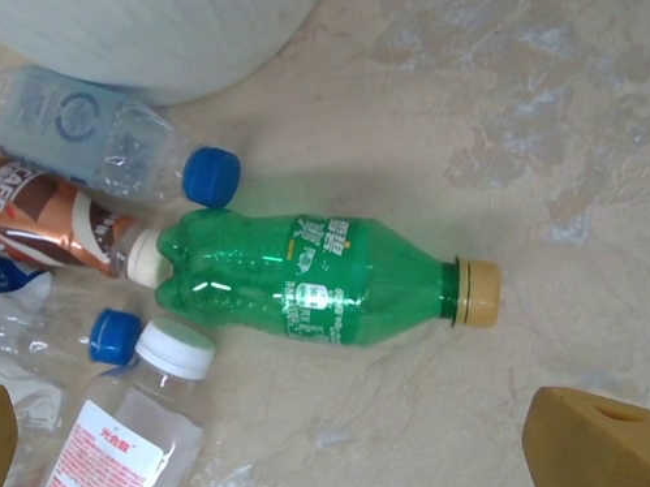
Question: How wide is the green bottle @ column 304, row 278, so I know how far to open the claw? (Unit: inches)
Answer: 2.2 inches

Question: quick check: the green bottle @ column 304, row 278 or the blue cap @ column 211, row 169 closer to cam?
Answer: the green bottle

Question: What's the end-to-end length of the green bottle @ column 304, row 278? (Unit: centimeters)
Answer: 15.1 centimeters

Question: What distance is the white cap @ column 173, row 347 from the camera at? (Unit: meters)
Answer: 0.260 meters

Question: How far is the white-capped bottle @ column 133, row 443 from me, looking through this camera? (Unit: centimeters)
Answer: 25.3 centimeters

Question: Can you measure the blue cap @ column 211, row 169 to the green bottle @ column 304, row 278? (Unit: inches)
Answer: 3.2 inches

